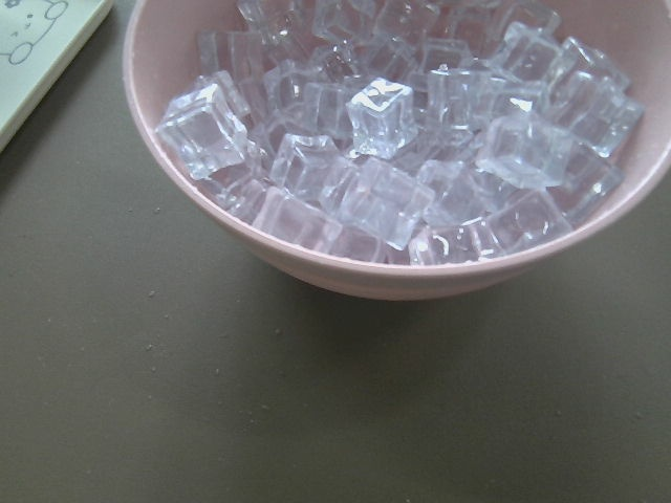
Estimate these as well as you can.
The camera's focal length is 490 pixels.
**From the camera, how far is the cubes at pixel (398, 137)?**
8.1 in

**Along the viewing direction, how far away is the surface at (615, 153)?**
7.3 in

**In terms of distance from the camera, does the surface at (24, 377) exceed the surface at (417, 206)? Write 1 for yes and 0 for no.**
1

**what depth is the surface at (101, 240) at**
9.8 in

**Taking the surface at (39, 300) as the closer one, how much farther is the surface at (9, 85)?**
2.3 in

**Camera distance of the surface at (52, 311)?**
9.2 in

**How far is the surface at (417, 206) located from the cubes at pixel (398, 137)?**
1.7 in

